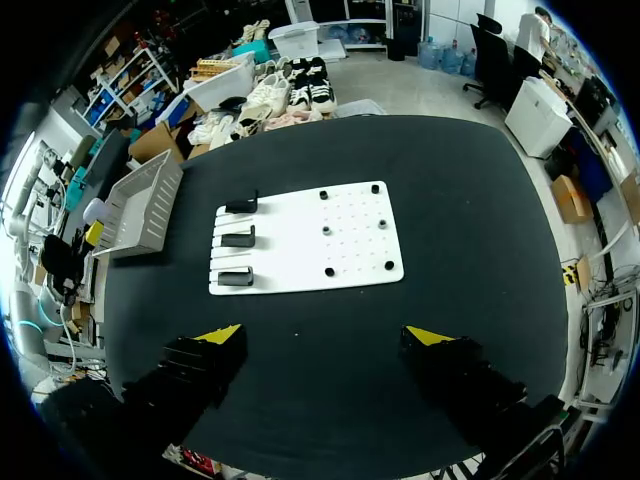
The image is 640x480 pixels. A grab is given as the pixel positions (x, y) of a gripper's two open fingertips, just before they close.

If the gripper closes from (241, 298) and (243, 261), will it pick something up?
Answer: Yes

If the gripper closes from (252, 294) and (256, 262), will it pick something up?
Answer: Yes

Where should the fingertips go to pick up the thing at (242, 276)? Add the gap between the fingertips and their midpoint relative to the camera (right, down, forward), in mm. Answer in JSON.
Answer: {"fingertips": [[242, 266], [242, 293]], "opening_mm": 42, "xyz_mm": [-122, 43, 297]}

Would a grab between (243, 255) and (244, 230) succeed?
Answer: Yes

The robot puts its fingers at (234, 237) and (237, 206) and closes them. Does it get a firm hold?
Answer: No

